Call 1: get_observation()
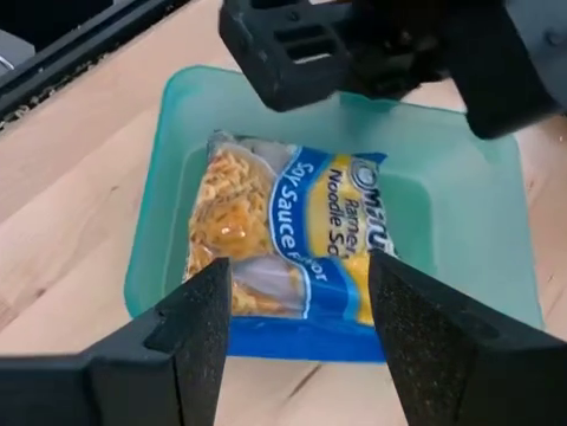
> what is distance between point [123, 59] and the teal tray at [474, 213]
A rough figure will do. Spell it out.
Twenty-seven centimetres.
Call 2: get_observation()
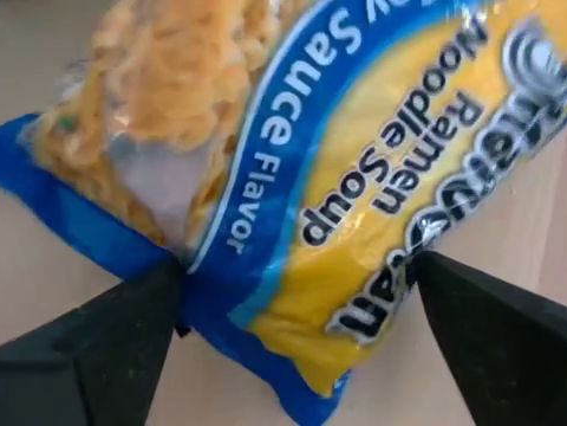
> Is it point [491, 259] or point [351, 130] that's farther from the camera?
Point [491, 259].
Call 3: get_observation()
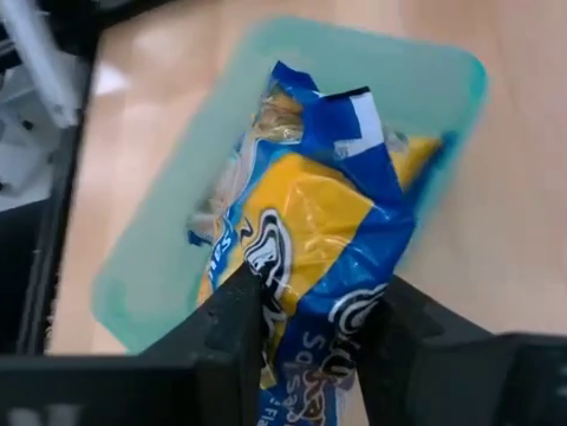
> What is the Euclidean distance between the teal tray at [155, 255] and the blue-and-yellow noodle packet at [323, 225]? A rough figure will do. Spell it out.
Twenty-two centimetres.
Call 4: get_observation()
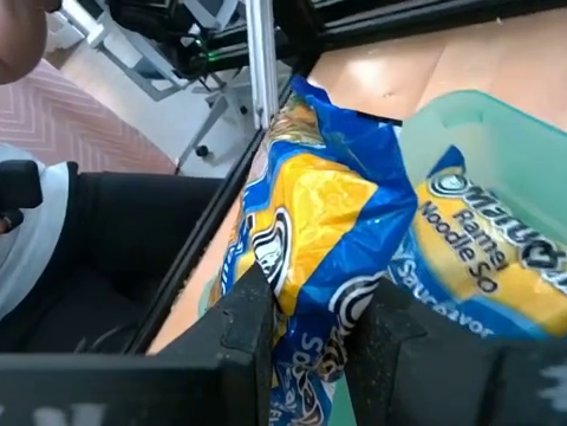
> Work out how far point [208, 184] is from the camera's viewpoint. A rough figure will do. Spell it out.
Eighty-one centimetres.
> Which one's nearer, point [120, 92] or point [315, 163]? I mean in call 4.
Point [315, 163].
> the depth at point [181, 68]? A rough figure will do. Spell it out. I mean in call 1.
Twenty-six centimetres.
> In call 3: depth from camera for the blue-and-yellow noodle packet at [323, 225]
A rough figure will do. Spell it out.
Eight centimetres.
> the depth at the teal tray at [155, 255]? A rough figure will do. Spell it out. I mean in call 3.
Twenty-seven centimetres.
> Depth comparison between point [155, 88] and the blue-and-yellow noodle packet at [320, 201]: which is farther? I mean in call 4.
Point [155, 88].
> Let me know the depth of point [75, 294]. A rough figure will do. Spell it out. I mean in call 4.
Sixty-one centimetres.
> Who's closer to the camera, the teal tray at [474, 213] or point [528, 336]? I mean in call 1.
Point [528, 336].
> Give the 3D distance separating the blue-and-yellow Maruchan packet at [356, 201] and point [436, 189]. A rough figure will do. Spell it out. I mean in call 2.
Two centimetres.
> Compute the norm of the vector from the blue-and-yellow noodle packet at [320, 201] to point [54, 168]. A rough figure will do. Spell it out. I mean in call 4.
Seventy-five centimetres.
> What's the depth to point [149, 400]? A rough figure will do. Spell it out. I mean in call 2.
Eight centimetres.
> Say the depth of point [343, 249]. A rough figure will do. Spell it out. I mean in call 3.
Eight centimetres.
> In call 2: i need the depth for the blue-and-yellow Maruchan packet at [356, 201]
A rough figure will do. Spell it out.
Nine centimetres.
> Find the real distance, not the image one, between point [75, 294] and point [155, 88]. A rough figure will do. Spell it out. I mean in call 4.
One hundred twenty-nine centimetres.
